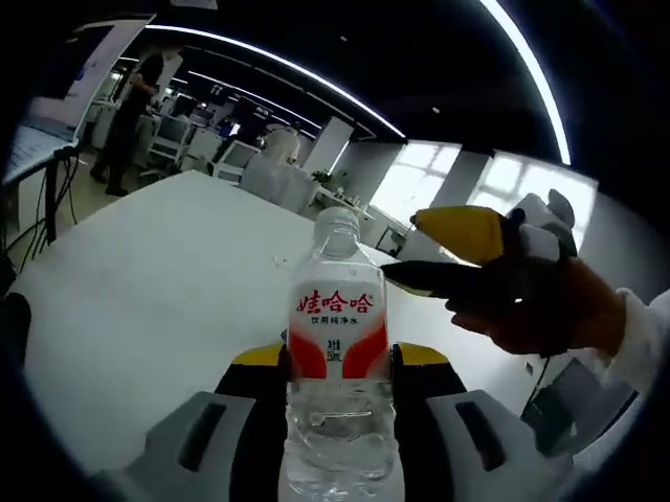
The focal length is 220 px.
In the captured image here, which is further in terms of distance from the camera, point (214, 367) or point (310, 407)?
point (214, 367)

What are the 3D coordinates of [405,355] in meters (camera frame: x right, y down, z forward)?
(0.029, 0.049, 0.090)

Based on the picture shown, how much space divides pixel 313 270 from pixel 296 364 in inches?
1.91

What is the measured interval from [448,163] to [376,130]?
2739 millimetres

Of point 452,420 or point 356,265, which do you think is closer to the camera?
point 452,420

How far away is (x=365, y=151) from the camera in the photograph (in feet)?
19.73

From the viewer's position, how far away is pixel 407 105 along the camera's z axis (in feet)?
10.78

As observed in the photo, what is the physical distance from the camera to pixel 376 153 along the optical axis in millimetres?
5494

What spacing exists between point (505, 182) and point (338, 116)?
15.778 ft

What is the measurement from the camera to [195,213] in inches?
19.68

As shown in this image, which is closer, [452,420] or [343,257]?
[452,420]

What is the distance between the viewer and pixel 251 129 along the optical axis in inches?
110.55

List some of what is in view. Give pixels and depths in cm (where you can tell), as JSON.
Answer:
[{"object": "water bottle", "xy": [338, 366]}, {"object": "white table", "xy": [157, 282], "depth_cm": 24.4}]

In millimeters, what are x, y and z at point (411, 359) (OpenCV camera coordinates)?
(32, 49, 86)

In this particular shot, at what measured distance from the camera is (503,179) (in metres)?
2.29

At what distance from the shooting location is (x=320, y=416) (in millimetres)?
77

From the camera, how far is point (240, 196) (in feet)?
2.84

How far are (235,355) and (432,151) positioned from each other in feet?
14.71
